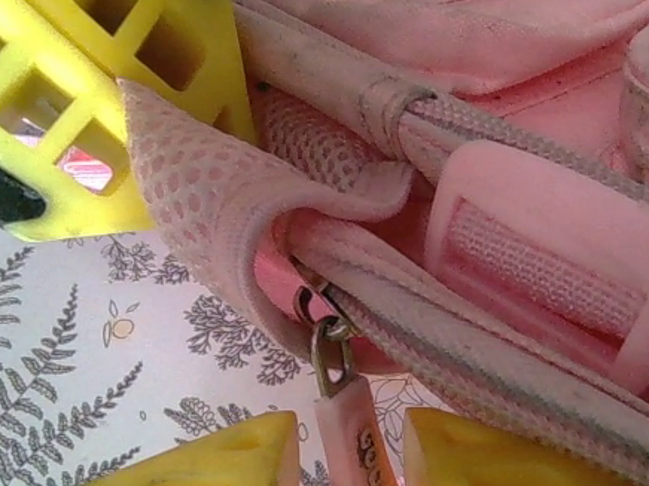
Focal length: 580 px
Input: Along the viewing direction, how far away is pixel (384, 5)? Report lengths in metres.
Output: 0.114 m
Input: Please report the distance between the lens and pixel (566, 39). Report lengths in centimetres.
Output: 12.5 cm
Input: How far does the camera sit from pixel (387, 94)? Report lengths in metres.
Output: 0.089 m
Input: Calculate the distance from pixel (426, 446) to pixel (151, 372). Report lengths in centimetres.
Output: 13.3 cm
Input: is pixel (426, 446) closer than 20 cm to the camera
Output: Yes
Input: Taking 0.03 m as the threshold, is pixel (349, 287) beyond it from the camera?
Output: Yes
